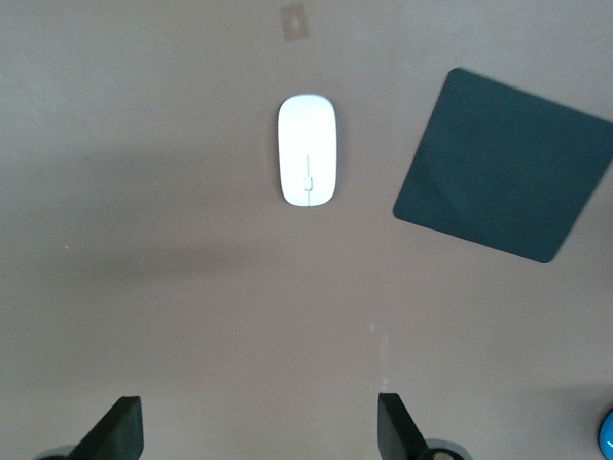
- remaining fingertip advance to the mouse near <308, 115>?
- Approximately 250 mm.
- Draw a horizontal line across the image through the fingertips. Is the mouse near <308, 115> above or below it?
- In the image, the mouse near <308, 115> is above the fingertips.
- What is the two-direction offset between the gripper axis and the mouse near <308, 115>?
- You'd move 31 mm right and 177 mm up.
